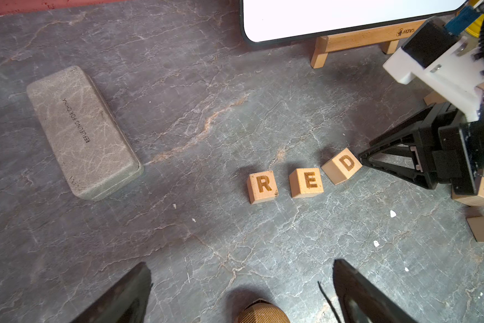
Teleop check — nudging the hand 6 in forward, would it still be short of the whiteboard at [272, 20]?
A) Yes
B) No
A) Yes
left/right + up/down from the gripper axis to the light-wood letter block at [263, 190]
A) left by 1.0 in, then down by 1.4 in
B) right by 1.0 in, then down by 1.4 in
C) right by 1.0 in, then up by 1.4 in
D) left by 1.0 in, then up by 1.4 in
B) right by 1.0 in, then down by 1.4 in
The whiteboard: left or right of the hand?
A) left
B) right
B) right
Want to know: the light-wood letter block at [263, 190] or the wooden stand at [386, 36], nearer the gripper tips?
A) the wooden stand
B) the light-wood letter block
B) the light-wood letter block
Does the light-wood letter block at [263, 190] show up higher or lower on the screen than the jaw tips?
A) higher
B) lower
A) higher
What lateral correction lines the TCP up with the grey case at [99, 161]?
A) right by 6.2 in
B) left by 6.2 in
B) left by 6.2 in
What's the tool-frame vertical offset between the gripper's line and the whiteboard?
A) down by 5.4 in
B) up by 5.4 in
B) up by 5.4 in
